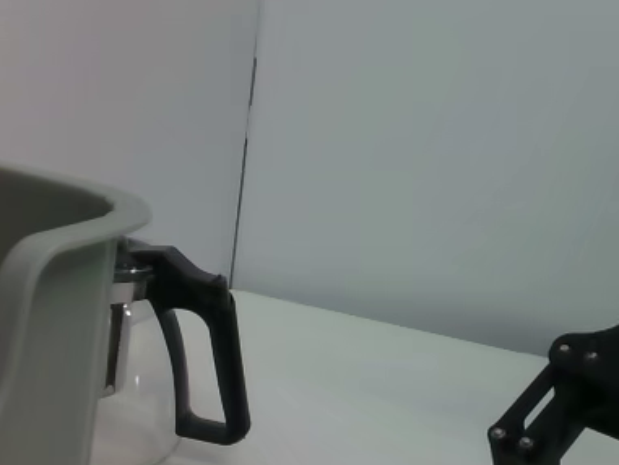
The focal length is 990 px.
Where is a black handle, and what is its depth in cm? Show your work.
Pixel: (179, 285)
Edge pixels: (176, 249), (224, 444)
Size in pixels = sqrt((224 - 176)^2 + (444 - 249)^2) = 201 px
Physical size ≈ 11.0 cm
Depth = focal length * physical size / size in pixels = 990 * 11.0 / 201 = 54.2 cm
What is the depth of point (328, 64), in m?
0.88
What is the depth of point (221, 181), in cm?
88.2
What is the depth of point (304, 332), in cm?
81.5
